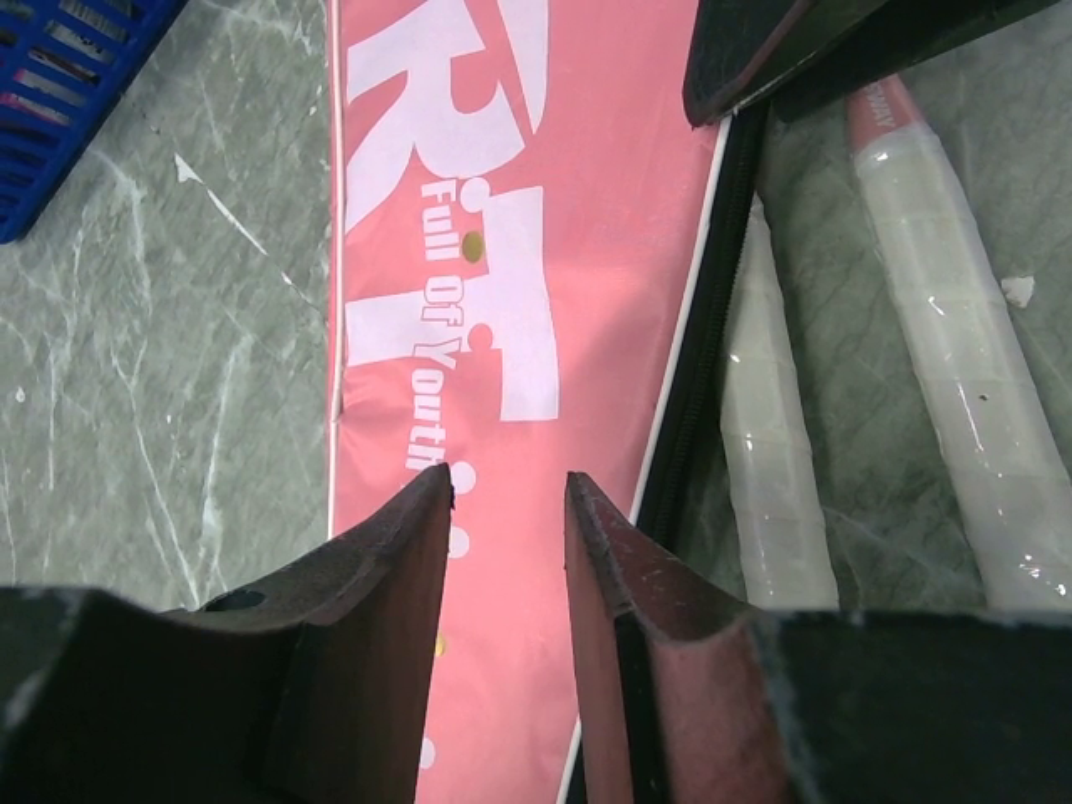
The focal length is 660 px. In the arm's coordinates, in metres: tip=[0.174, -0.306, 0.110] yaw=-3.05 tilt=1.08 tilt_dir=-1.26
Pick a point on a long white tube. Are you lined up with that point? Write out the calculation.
Long white tube: pixel (1007, 469)
Going straight down, the gripper lands at: (618, 495)
Error right in the picture ~ 0.113 m
Error up in the picture ~ 0.007 m
Picture right, in the arm's axes = (cos(yaw), sin(yaw)) = (cos(-3.05), sin(-3.05)) = (-0.996, -0.091)
Picture up, in the arm's axes = (-sin(yaw), cos(yaw)) = (0.091, -0.996)
Move = error right * picture right + error up * picture up = 0.113 * (-0.996, -0.091) + 0.007 * (0.091, -0.996) = (-0.112, -0.017) m
New position = tip + move = (0.174, -0.306) + (-0.112, -0.017) = (0.062, -0.323) m
Distance to move = sqrt((-0.112)**2 + (-0.017)**2) = 0.113 m
Lined up (within 0.02 m)? 0.113 >= 0.02, so no
